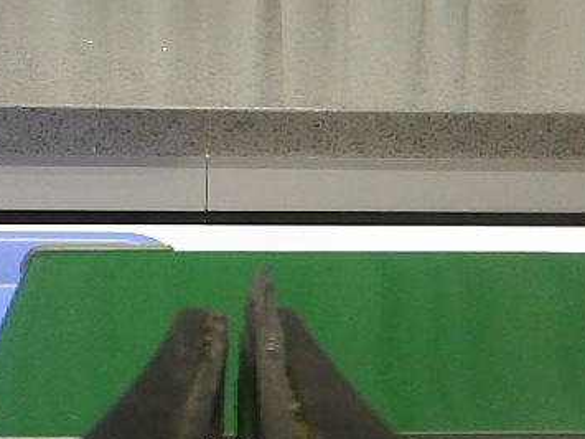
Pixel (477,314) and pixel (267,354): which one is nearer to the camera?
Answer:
pixel (267,354)
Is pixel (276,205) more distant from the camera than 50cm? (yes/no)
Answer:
yes
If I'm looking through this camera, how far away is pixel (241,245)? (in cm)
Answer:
59.8cm
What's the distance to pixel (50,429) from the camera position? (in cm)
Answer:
30.1cm
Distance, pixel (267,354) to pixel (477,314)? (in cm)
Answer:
30.6cm
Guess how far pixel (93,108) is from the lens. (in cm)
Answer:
57.7cm
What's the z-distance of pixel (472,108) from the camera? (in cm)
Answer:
61.8cm
